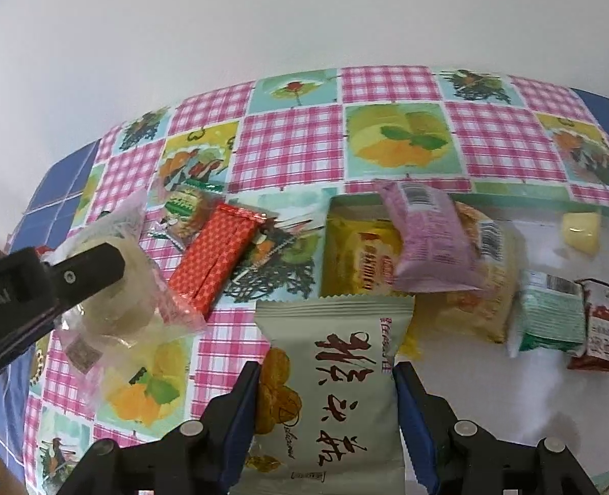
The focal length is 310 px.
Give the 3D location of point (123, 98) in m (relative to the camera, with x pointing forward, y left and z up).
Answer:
(0.440, 0.317, 0.270)

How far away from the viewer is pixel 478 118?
305 mm

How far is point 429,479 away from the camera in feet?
0.20

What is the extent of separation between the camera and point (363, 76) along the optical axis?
1.225ft

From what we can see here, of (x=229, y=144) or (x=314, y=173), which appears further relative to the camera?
(x=229, y=144)

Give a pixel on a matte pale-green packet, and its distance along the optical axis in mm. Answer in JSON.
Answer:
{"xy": [333, 406], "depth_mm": 99}

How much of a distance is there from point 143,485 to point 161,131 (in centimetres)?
46.4

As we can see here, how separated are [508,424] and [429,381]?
71 millimetres

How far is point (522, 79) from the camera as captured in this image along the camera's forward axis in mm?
335

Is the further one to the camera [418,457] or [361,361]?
[361,361]

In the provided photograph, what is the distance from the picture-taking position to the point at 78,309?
0.10m

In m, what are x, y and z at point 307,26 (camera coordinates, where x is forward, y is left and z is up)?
(0.348, 0.001, 0.302)

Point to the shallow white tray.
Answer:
[589, 400]

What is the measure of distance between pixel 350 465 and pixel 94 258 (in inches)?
5.03

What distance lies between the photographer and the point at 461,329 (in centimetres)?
17.9

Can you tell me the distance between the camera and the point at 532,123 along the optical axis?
0.949 feet

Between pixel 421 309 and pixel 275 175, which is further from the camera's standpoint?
pixel 275 175

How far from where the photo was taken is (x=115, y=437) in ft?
0.71

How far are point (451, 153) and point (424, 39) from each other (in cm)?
20.1
